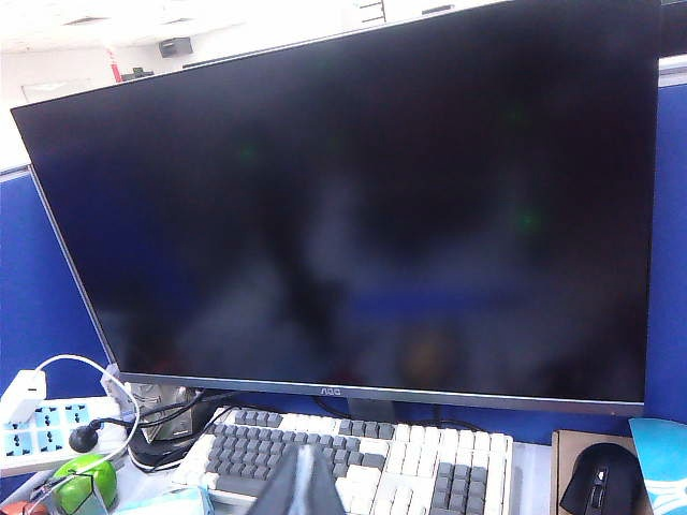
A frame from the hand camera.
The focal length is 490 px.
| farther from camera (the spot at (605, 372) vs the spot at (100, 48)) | The spot at (100, 48) |
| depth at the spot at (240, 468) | 25.7 inches |
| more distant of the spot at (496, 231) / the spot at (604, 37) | The spot at (496, 231) |
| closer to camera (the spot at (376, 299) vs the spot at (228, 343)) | The spot at (376, 299) |
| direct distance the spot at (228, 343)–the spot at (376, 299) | 7.8 inches |
